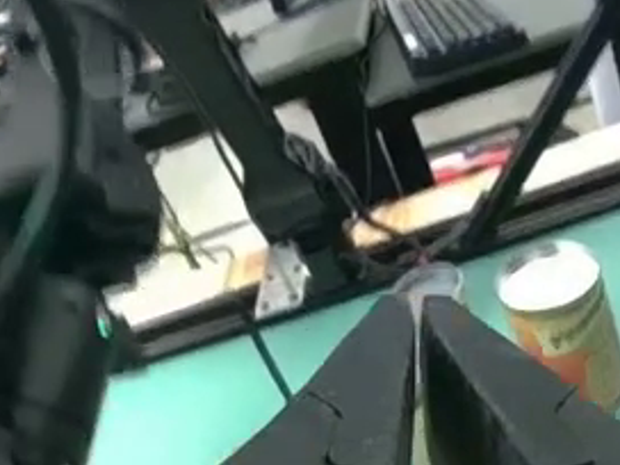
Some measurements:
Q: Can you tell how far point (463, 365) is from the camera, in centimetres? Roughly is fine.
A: 8 centimeters
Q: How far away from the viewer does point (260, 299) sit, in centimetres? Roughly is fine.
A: 74 centimeters
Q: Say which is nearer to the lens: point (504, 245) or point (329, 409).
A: Point (329, 409)
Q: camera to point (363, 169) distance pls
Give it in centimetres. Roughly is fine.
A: 104 centimeters
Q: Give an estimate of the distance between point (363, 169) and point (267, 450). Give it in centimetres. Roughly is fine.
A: 99 centimeters
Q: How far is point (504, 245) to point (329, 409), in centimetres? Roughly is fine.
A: 63 centimeters
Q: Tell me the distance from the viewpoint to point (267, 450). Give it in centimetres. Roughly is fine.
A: 6 centimeters
